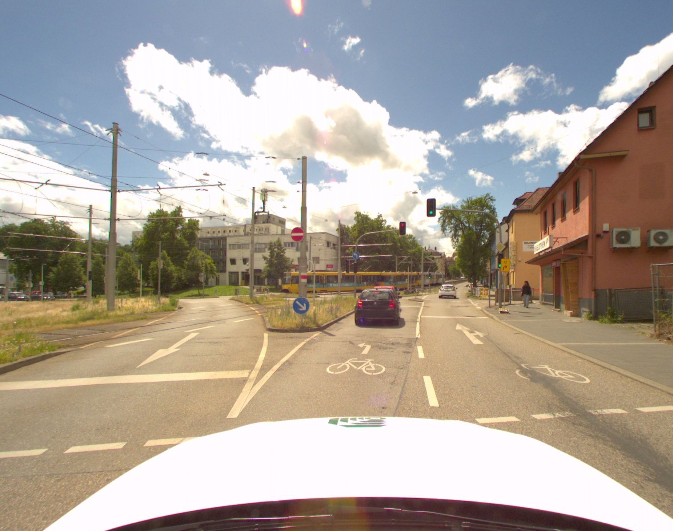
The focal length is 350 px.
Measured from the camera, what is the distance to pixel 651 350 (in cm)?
722

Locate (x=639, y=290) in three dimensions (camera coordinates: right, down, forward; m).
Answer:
(11.66, 0.96, 13.00)

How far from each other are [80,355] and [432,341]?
27.9ft

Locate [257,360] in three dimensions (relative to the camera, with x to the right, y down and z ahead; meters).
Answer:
(-1.65, 1.98, 7.40)

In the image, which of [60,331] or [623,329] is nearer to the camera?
[623,329]

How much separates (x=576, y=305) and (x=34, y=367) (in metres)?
18.2

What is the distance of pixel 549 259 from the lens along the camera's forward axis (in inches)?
756

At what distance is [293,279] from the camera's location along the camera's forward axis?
2023 inches

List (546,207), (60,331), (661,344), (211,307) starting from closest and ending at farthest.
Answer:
(661,344) → (60,331) → (546,207) → (211,307)

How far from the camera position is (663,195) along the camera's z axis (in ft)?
42.8

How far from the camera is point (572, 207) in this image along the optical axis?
53.3 ft

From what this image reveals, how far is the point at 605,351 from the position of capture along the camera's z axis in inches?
290

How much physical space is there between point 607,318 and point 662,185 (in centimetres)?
561

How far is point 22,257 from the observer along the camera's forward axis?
266 feet

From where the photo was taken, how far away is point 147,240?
82186 millimetres

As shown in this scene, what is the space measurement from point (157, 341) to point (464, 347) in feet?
27.6

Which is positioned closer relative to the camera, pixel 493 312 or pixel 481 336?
pixel 481 336

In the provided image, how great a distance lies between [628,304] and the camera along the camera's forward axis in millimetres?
13117

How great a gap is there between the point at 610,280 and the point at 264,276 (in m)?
64.6

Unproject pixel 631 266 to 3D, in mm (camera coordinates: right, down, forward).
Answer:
(11492, 36, 13239)

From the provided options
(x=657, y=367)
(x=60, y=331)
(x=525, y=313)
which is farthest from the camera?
(x=525, y=313)

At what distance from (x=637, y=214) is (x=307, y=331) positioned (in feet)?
43.9

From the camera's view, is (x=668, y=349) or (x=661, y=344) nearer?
(x=668, y=349)
